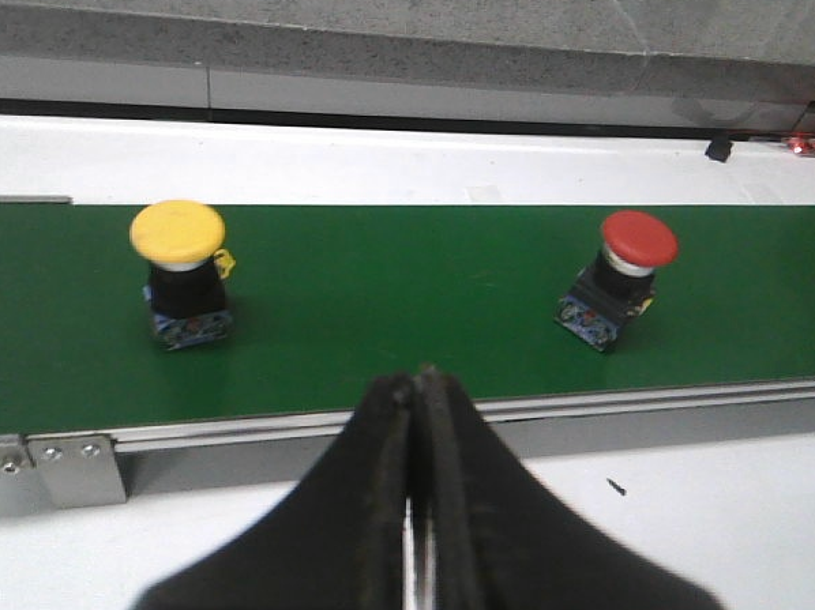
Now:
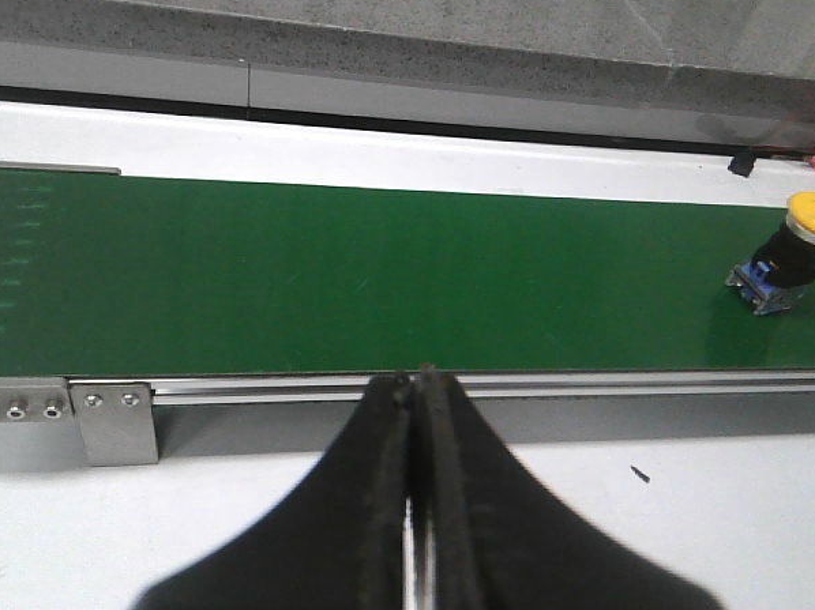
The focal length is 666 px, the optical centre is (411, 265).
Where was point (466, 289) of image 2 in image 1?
[437, 311]
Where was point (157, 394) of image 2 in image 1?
[119, 442]
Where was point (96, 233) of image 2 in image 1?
[47, 271]
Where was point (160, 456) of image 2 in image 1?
[128, 496]
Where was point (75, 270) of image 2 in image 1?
[26, 314]
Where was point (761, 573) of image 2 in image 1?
[737, 585]
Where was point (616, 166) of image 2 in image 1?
[591, 156]
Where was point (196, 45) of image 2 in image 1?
[150, 49]
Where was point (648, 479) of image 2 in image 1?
[624, 492]
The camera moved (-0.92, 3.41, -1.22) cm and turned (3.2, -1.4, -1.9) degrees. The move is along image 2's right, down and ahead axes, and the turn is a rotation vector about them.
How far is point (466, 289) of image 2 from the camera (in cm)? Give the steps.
Match in image 1: (437, 311)
Lens distortion: small
With the camera's turn undone = (437, 311) rotated by (-3.2, 1.4, 1.9) degrees = (451, 350)
Parallax in y = 350 - 289 = 61 px
Pixels from centre = 350 - 265 = 85 px
Depth = (focal length * move down - pixels from centre * move ahead) / parallax = (666 * 3.41 - 85 * (-1.22)) / 61 = (2271.06 - (-103.7)) / 61 = 2374.76 / 61 = 38.9 cm
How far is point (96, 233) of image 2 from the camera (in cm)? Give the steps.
Match in image 1: (47, 271)
Lens distortion: small
With the camera's turn undone = (47, 271) rotated by (-3.2, 1.4, 1.9) degrees = (67, 296)
Parallax in y = 296 - 233 = 63 px
Pixels from centre = 296 - 265 = 31 px
Depth = (focal length * move down - pixels from centre * move ahead) / parallax = (666 * 3.41 - 31 * (-1.22)) / 63 = (2271.06 - (-37.82)) / 63 = 2308.88 / 63 = 36.6 cm
